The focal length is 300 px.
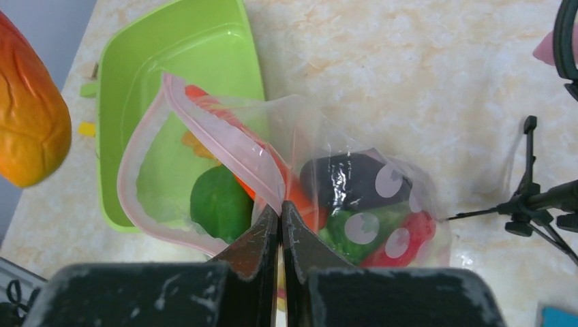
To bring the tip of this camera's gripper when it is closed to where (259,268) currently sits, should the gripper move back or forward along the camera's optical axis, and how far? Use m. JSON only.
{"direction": "back", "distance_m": 0.079}

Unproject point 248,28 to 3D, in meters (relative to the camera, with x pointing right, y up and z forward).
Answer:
(-0.057, 0.193, 0.414)

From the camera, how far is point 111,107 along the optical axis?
0.496 m

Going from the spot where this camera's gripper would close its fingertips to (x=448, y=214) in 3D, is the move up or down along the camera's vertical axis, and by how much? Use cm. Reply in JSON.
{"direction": "down", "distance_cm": 3.9}

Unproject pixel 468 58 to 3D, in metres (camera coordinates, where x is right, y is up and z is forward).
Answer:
(0.239, 0.142, 0.389)

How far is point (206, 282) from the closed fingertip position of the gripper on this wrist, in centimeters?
11.7

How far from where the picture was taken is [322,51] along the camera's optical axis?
1.508ft

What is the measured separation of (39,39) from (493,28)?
2.802 feet

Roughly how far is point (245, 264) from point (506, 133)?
0.399 meters

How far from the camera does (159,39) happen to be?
0.533 meters

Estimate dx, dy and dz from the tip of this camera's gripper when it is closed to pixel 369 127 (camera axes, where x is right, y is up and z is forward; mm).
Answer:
(116, 74, 260)

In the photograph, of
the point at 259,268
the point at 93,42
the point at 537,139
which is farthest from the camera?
the point at 93,42

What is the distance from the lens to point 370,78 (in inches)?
16.74

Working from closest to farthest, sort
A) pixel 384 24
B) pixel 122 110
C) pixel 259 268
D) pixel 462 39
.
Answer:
pixel 259 268 < pixel 462 39 < pixel 384 24 < pixel 122 110

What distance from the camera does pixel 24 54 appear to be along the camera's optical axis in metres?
0.155

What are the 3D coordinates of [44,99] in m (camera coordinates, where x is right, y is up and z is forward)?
(-0.134, 0.036, 0.159)

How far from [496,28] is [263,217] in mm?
440

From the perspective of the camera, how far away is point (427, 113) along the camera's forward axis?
0.390 meters

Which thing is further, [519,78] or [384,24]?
[384,24]

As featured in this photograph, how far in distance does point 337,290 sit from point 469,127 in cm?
41.0

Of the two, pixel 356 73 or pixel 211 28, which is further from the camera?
pixel 211 28

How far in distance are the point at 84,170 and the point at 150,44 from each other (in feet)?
0.890

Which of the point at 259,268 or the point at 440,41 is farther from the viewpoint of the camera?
the point at 440,41

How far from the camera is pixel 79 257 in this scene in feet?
1.701

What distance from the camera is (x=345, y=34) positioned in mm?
454

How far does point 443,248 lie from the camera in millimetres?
345

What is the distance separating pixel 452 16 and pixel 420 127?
0.558 feet
